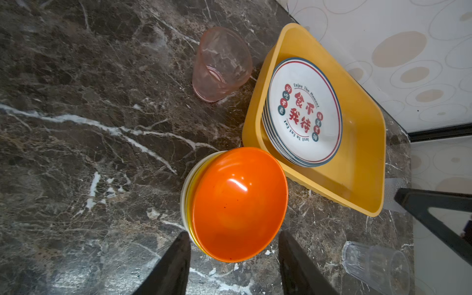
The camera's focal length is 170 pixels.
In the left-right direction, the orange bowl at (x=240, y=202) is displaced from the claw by 1.0 centimeters right.
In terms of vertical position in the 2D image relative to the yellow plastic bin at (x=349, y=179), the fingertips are further down.
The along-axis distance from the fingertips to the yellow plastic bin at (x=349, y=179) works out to 27.2 centimeters.
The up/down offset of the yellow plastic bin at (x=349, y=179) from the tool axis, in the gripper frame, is 16.5 centimeters down.
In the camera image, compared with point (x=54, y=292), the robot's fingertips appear higher.
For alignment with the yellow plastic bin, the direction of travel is right.
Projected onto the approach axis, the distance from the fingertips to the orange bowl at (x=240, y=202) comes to 10.3 centimeters.
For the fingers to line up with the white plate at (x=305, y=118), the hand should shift 15.0 centimeters right.
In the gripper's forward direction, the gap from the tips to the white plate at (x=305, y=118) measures 26.1 centimeters.
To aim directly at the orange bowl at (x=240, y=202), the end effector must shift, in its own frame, down.
